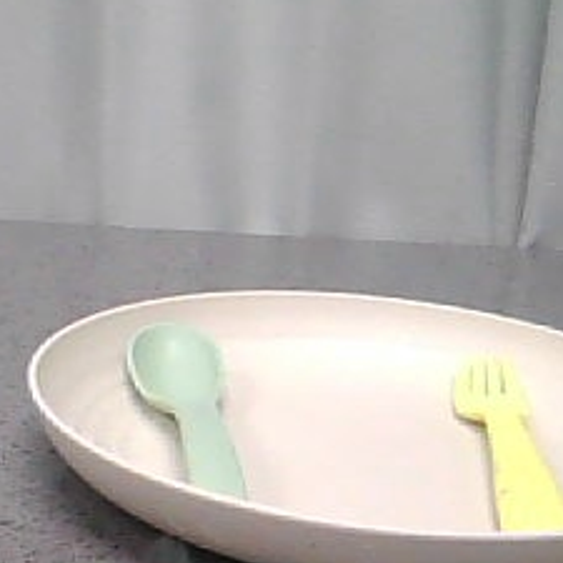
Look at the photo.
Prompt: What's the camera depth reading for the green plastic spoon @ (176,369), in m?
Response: 0.444 m, roughly.

